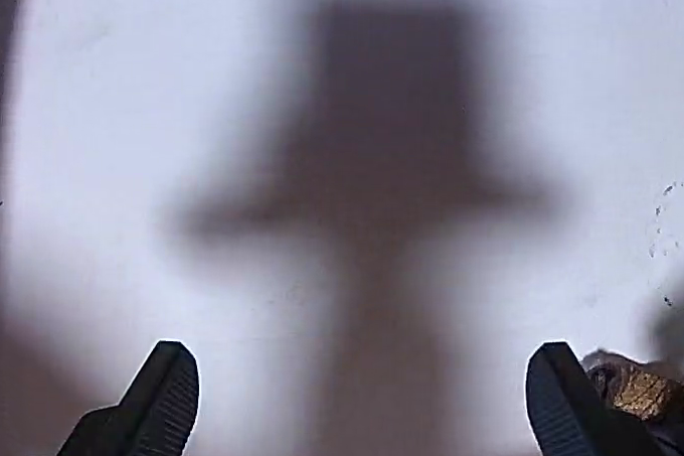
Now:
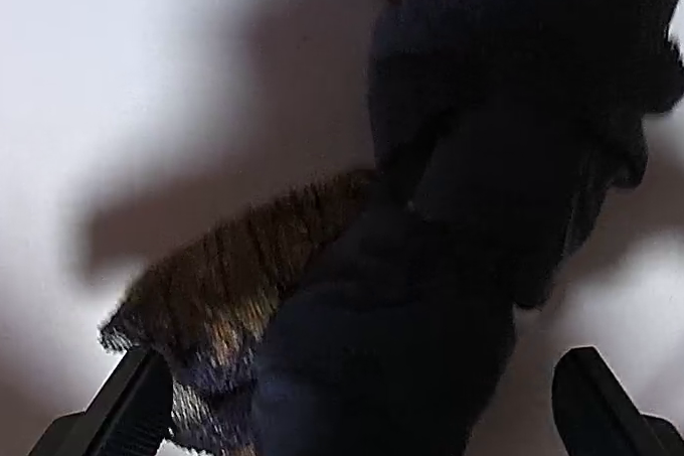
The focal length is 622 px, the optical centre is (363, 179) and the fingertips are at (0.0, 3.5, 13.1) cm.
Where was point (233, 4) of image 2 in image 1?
[277, 136]
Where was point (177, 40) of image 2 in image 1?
[235, 156]
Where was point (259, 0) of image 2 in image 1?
[292, 133]
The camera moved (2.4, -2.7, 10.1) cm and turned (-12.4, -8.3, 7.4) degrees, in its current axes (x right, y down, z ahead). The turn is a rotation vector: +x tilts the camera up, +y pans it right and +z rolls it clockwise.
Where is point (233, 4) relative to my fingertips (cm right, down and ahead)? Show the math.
Same point in image 1: (277, 136)
Lens distortion: small
Without the rotation = (277, 136) rotated by (12.4, 8.3, -7.4) degrees = (352, 4)
Parallax in x = 352 - 233 = 119 px
Pixels from centre = 352 - 363 = -11 px
Depth = (focal length * move right - pixels from centre * move ahead) / parallax = (622 * 2.4 - (-11) * 10.1) / 119 = (1492.8 - (-111.1)) / 119 = 1603.9 / 119 = 13.5 cm
Right of the camera ≈ -2.9 cm
Down from the camera ≈ -3.9 cm
Offset = (right, down, depth) - fingertips = (-2.9, -3.9, 13.5) - (0.0, 3.5, 13.1) = (-2.9, -7.4, 0.4) cm
Is that point where the fingertips would close? no
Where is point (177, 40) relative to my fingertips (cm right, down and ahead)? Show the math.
Same point in image 1: (235, 156)
Lens distortion: small
Without the rotation = (235, 156) rotated by (12.4, 8.3, -7.4) degrees = (314, 31)
Parallax in x = 314 - 177 = 137 px
Pixels from centre = 314 - 363 = -49 px
Depth = (focal length * move right - pixels from centre * move ahead) / parallax = (622 * 2.4 - (-49) * 10.1) / 137 = (1492.8 - (-494.9)) / 137 = 1987.7 / 137 = 14.5 cm
Right of the camera ≈ -4.6 cm
Down from the camera ≈ -3.4 cm
Offset = (right, down, depth) - fingertips = (-4.6, -3.4, 14.5) - (0.0, 3.5, 13.1) = (-4.6, -6.9, 1.4) cm
Is that point where the fingertips would close? no
